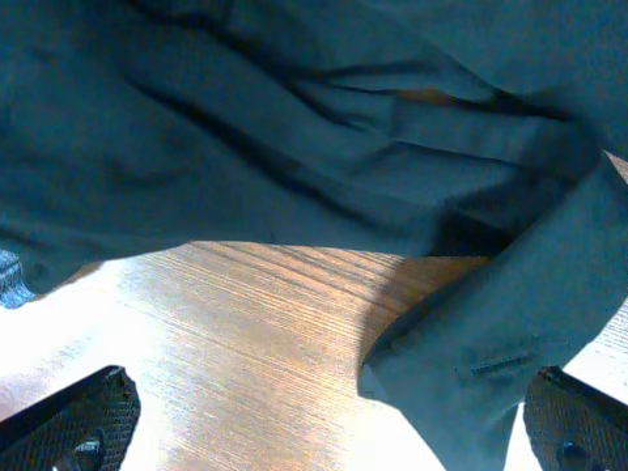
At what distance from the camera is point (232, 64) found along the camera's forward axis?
0.287 meters

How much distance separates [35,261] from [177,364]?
0.143 m

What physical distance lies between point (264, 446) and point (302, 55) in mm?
293

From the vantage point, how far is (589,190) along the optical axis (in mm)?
222

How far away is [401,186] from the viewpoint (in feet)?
0.896

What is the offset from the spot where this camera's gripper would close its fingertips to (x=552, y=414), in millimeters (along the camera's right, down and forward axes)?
(45, 2, -11)

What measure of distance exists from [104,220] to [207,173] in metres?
0.089

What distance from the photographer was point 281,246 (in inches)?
12.05

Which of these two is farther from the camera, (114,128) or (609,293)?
(114,128)

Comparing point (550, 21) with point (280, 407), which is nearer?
point (550, 21)

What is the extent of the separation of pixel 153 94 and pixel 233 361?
0.206m

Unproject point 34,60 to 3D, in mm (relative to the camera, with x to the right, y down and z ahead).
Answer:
(-209, -131, 323)

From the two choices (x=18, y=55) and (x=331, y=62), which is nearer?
(x=331, y=62)

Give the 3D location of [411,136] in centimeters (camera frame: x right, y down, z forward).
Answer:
(6.2, -6.3, 26.8)

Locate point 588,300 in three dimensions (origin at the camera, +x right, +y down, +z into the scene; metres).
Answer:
(0.158, 0.037, 0.237)

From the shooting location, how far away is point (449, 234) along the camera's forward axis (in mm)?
270

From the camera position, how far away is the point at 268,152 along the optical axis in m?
0.290

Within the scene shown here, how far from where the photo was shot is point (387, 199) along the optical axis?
0.277m

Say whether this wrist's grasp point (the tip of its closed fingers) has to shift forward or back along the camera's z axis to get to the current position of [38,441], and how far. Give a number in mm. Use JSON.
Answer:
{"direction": "back", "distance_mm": 27}

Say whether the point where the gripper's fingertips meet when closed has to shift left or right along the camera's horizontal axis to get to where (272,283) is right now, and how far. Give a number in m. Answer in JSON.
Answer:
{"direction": "left", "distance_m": 0.033}

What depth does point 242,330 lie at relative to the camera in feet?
1.068

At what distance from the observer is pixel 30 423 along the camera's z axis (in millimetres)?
68

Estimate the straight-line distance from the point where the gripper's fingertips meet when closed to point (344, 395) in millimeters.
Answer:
232

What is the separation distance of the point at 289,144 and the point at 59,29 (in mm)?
195

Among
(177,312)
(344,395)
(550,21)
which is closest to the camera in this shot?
(550,21)

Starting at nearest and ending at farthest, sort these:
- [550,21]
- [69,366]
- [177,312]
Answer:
[550,21]
[177,312]
[69,366]

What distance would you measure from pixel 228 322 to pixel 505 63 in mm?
258
